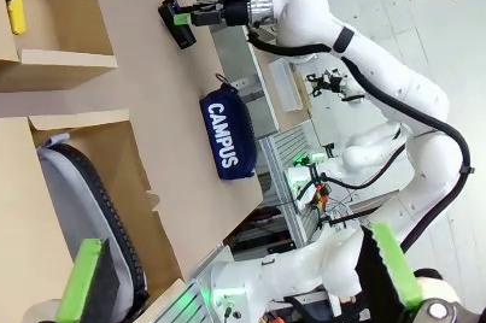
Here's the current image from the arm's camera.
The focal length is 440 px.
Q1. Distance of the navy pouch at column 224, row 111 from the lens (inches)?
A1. 40.1 inches

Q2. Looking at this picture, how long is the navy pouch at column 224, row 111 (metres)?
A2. 0.211 metres

